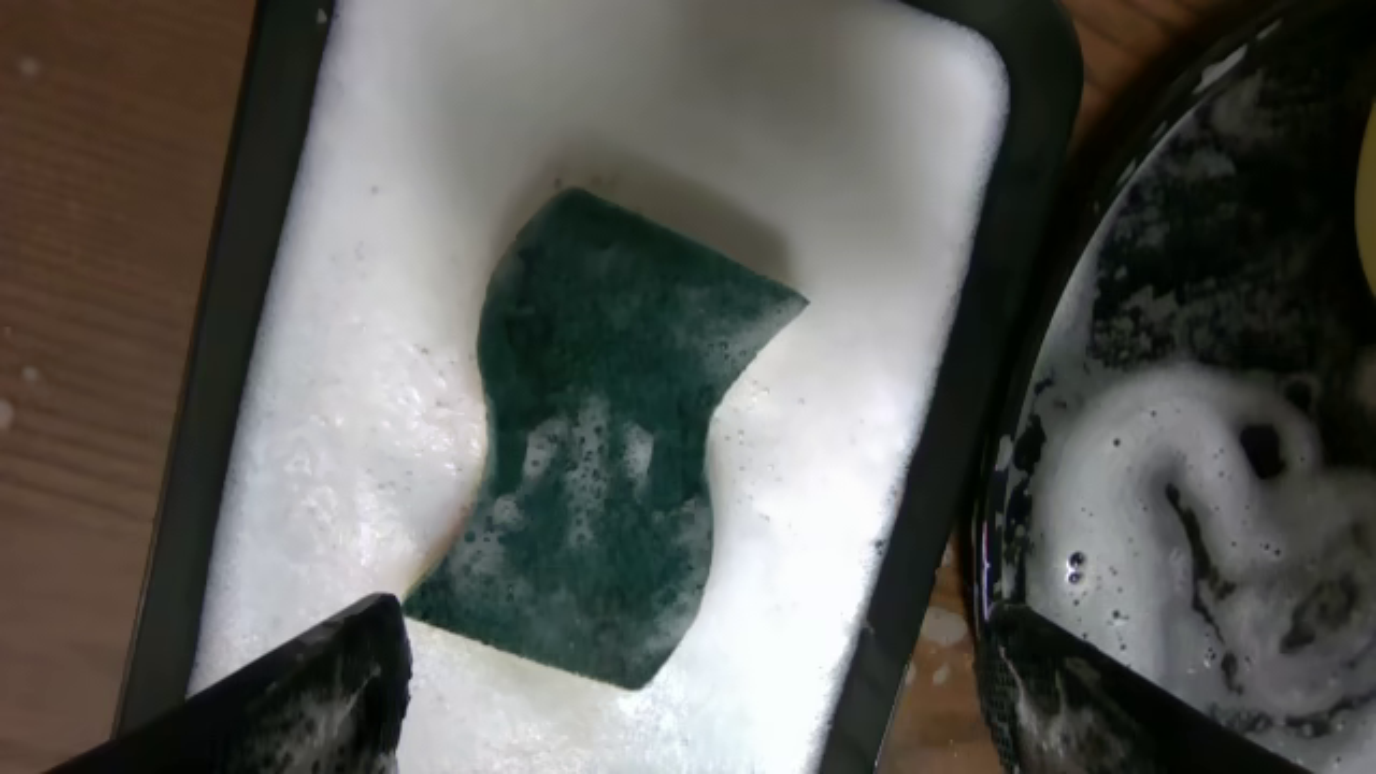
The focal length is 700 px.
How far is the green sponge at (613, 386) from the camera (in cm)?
17.3
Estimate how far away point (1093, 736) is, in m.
0.07
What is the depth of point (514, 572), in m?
0.17
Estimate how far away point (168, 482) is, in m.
0.18
